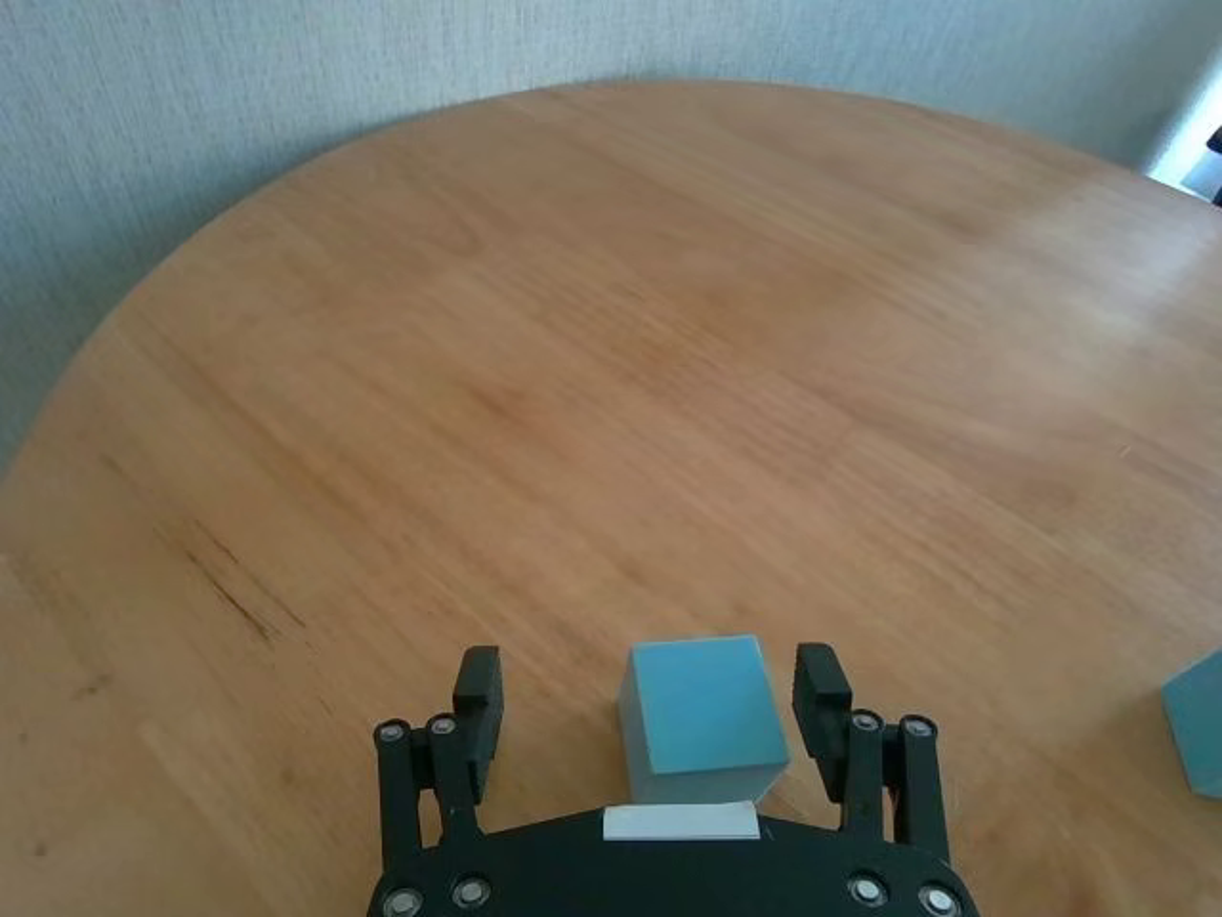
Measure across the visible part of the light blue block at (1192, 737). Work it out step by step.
True span ≈ 3.0 cm
Opposite edges: (1192, 667), (1192, 788)
Apparent span = 788 − 667 = 121 px
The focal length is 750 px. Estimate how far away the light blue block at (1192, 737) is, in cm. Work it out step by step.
Distance = focal length × true span ÷ apparent span = 750 × 3.0 ÷ 121 = 18.6 cm
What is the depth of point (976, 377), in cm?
29.5
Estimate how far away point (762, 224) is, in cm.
35.5
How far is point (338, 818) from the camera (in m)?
0.168
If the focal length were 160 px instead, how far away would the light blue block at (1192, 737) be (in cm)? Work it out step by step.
Distance = focal length × true span ÷ apparent span = 160 × 3.0 ÷ 121 = 4.0 cm
